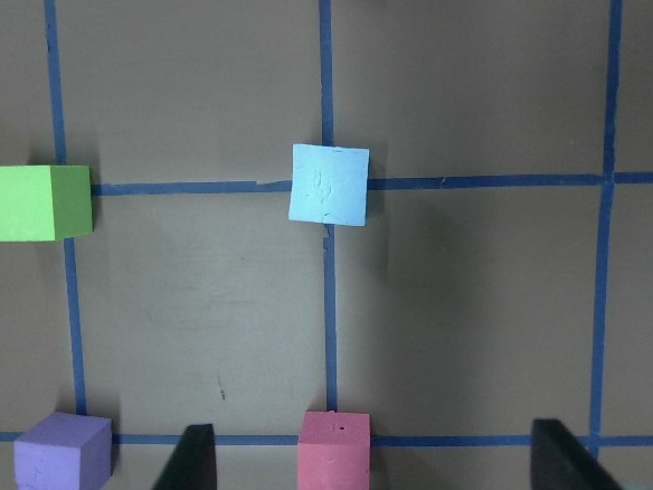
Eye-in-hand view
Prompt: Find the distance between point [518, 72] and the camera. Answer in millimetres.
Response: 435 millimetres

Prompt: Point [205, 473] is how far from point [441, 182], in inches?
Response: 14.1 inches

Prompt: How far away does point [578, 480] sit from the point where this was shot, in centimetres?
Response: 11.6 centimetres

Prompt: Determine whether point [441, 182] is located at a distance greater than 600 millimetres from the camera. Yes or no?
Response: no

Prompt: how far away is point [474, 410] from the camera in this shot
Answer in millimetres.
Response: 474 millimetres

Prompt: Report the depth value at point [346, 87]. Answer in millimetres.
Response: 444 millimetres

